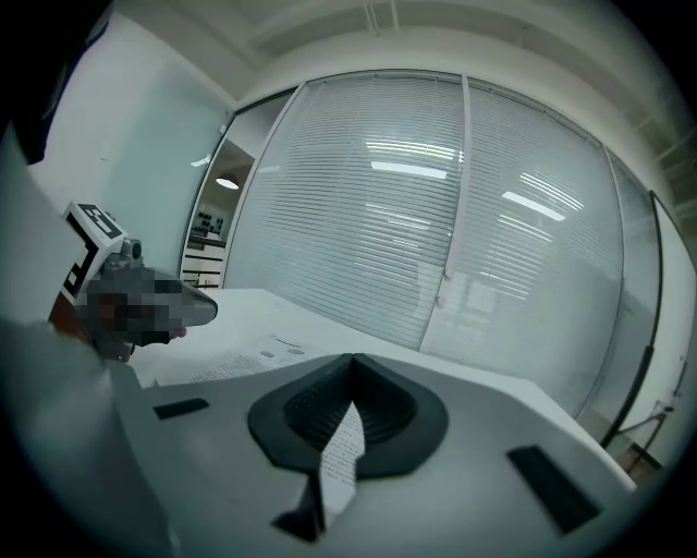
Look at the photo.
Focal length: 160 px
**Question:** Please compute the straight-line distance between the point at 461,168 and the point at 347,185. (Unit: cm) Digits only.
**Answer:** 46.7

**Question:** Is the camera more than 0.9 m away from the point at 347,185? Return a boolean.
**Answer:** False

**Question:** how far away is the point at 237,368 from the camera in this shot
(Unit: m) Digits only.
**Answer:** 0.235

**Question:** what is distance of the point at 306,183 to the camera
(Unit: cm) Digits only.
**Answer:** 72.0

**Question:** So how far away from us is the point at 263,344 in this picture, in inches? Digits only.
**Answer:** 13.3

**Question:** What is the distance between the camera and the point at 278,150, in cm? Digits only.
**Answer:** 80.3

